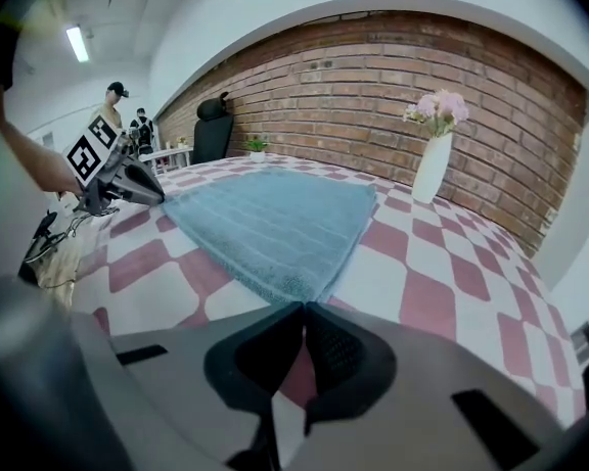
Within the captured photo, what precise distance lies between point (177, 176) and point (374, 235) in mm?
611

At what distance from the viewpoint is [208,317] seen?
0.111 meters

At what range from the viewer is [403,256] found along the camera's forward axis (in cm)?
17.3

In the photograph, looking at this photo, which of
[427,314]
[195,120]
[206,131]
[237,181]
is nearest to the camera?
[427,314]

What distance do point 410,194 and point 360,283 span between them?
1.385 feet

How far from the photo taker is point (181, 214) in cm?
23.2

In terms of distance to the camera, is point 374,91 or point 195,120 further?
point 195,120

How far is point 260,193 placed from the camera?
0.981 ft

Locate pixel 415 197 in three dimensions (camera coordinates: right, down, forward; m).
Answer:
(0.345, -0.107, 0.357)

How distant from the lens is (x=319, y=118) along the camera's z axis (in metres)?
0.571

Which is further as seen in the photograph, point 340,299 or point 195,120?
point 195,120

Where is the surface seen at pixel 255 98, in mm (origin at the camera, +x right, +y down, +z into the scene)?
(-251, -805, 717)

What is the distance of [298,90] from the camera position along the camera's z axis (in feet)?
1.828

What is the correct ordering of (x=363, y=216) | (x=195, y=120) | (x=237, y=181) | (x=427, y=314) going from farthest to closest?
(x=195, y=120), (x=237, y=181), (x=363, y=216), (x=427, y=314)

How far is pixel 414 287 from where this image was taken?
134mm

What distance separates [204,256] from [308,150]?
69.5 centimetres

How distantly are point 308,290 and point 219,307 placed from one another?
0.257 feet

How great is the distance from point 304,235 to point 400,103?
603mm

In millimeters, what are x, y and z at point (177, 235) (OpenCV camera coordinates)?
(-165, 1, 192)

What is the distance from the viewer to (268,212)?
0.780 ft

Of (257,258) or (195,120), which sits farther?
(195,120)

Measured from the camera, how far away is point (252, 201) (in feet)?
0.876

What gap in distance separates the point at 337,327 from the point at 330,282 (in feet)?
0.245
